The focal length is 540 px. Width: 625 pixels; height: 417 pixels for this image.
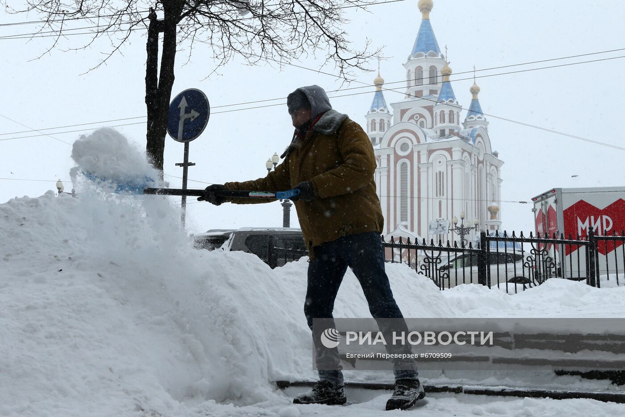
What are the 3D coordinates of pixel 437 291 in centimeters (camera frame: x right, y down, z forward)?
(161, 107, 702)

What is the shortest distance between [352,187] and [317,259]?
1.67 feet

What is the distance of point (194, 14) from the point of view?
23.6 ft

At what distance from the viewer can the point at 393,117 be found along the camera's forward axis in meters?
65.5

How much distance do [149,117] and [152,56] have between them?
729 millimetres

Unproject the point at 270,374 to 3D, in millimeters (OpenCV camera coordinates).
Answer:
(-265, 1044, 3414)

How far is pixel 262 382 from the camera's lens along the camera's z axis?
3287 mm

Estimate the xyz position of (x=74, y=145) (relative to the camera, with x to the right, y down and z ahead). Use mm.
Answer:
(-1662, -440, 3795)

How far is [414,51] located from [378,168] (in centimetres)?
1585

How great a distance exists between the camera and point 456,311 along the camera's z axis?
7.12 m

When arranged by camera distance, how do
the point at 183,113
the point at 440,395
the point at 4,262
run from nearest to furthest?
1. the point at 440,395
2. the point at 4,262
3. the point at 183,113

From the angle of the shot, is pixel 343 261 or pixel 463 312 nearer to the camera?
pixel 343 261

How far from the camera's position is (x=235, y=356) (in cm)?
328

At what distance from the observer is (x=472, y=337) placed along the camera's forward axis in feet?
11.6

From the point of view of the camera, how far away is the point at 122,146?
384 cm

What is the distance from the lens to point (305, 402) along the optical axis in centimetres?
296

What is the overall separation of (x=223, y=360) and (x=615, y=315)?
3553 millimetres

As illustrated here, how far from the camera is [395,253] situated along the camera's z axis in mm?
33438

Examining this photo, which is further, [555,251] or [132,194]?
[555,251]

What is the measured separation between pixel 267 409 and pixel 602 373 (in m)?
1.87

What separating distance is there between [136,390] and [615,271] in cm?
1223

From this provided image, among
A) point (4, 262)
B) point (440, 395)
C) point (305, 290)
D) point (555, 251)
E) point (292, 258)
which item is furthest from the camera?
point (555, 251)

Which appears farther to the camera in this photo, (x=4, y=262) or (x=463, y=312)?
(x=463, y=312)
